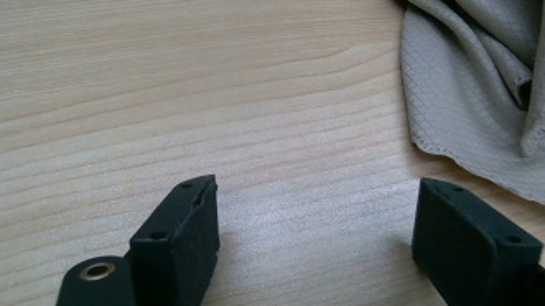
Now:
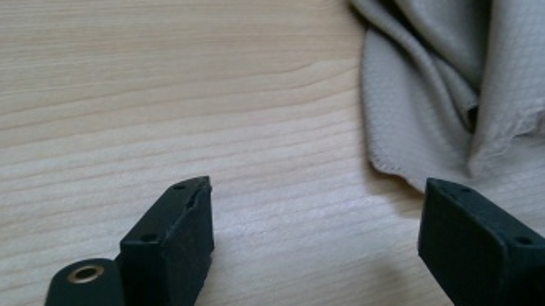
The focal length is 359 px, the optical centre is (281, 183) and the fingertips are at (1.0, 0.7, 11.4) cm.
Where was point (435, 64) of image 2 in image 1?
[481, 40]
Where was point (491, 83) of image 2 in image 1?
out of view
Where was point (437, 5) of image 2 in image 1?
out of view
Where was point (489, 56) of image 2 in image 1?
[544, 25]
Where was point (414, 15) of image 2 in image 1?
out of view
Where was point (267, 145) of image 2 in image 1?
[306, 130]
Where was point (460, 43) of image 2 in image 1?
[508, 16]
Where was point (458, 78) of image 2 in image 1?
[507, 52]
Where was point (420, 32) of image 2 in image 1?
[463, 7]
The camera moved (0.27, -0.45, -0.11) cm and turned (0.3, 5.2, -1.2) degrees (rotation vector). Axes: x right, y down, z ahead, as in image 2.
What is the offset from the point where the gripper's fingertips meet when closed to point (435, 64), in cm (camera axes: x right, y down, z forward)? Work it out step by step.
Match in image 1: (481, 40)
Lens distortion: small
With the camera's turn undone = (481, 40) rotated by (-0.3, -5.2, 1.2) degrees = (443, 52)
Shift in y = 52 - 64 = -12 px
Pixels from centre = 52 - 183 = -131 px
Depth = (focal length * move down - pixels from centre * move ahead) / shift = (359 * (-0.45) - (-131) * (-0.11)) / (-12) = (-161.55 - 14.41) / (-12) = -175.96 / (-12) = 14.7 cm
Right of the camera = (x - centre x) * depth / focal length = (435 - 281) * 14.7 / 359 = 6.3 cm
Down from the camera = (y - centre y) * depth / focal length = (64 - 183) * 14.7 / 359 = -4.9 cm
Offset = (right, down, depth) - fingertips = (6.3, -4.9, 14.7) - (1.0, 0.7, 11.4) = (5.3, -5.6, 3.3) cm
Between the fingers? no
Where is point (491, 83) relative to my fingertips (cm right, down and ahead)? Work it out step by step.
Match in image 1: out of view, so can't triangulate
Depth: about 11.8 cm
Right of the camera = (x - centre x) * depth / focal length = (491 - 281) * 11.8 / 359 = 6.9 cm
Down from the camera = (y - centre y) * depth / focal length = (83 - 183) * 11.8 / 359 = -3.3 cm
Offset = (right, down, depth) - fingertips = (6.9, -3.3, 11.8) - (1.0, 0.7, 11.4) = (5.9, -4.0, 0.4) cm
Between the fingers? no
